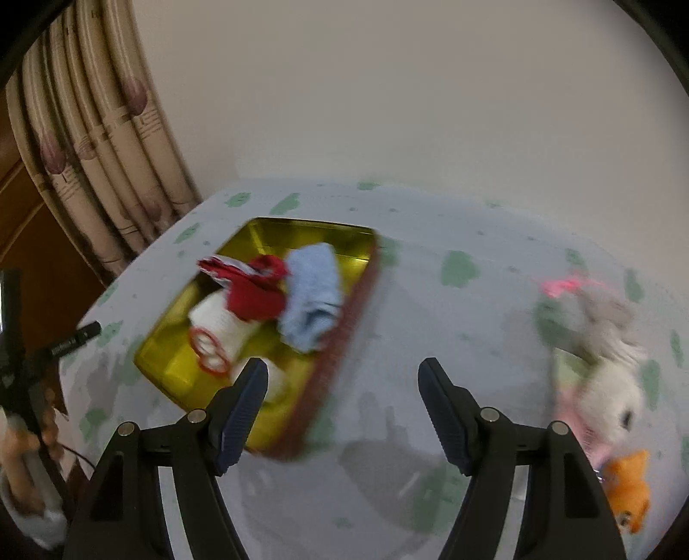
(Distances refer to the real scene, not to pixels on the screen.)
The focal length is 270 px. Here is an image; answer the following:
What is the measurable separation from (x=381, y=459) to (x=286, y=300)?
0.540 feet

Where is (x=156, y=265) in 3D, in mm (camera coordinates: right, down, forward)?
(-328, -47, 383)

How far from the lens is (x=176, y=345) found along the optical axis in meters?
0.243

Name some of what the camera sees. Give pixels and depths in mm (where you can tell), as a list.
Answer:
- white plush toy (611, 379)
- light blue cloth (311, 301): 226 mm
- orange plush (631, 486)
- gold-lined tin box (254, 234): 335 mm
- red cloth (258, 297): 225 mm

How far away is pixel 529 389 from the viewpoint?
0.178 metres

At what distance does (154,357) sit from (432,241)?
348 millimetres

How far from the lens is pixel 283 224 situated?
31.8cm

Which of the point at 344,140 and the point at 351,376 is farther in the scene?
the point at 344,140

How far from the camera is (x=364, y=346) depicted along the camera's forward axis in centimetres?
23.6

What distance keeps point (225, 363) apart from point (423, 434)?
18.0cm

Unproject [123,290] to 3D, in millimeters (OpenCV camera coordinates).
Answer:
(-384, -3, 348)

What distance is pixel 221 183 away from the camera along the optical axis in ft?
2.109

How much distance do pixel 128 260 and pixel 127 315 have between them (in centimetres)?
48.1

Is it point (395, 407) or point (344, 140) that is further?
point (344, 140)

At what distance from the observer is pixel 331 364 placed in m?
0.201

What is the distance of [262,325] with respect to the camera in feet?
0.876

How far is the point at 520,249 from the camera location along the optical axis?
28.6cm

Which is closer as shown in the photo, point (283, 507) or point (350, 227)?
point (283, 507)
